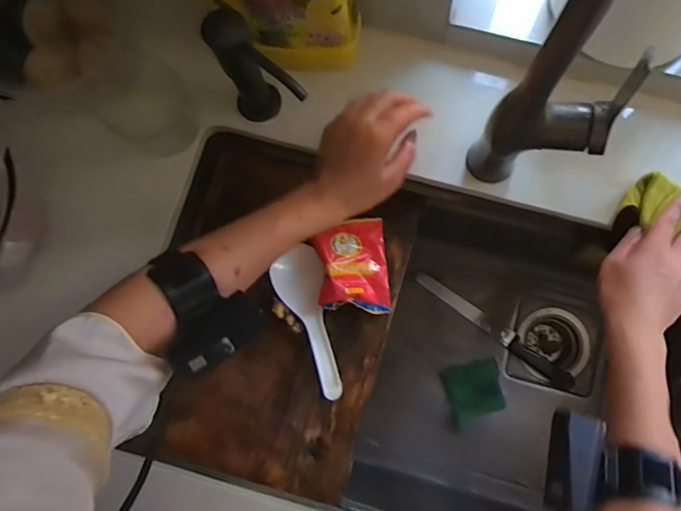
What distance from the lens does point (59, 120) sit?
452 millimetres

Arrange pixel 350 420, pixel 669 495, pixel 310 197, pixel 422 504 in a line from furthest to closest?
1. pixel 422 504
2. pixel 350 420
3. pixel 310 197
4. pixel 669 495

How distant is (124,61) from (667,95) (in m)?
0.577

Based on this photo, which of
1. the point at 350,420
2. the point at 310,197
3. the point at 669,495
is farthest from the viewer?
the point at 350,420

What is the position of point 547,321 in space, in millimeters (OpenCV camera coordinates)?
(310, 100, 658)

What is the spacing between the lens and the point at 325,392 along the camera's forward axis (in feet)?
1.620

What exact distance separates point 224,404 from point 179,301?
0.185 meters

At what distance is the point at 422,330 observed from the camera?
99.5cm

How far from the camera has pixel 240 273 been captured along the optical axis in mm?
381

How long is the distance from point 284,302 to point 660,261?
367mm

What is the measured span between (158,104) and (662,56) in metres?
0.532

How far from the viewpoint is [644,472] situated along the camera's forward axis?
302 millimetres

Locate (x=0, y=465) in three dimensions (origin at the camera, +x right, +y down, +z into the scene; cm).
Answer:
(-16.4, 10.2, 24.0)

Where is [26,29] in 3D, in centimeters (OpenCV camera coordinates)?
(-31.9, -23.2, 50.3)

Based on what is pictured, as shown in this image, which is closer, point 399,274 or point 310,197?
point 310,197

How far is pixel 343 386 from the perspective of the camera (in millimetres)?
498

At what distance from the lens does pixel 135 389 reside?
328 millimetres

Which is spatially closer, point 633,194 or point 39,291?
point 633,194

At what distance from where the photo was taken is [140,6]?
49.1 cm

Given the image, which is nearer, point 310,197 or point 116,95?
point 310,197

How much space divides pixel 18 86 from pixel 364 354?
450mm

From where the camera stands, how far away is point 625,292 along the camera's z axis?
382mm

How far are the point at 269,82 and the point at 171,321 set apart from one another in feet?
0.870
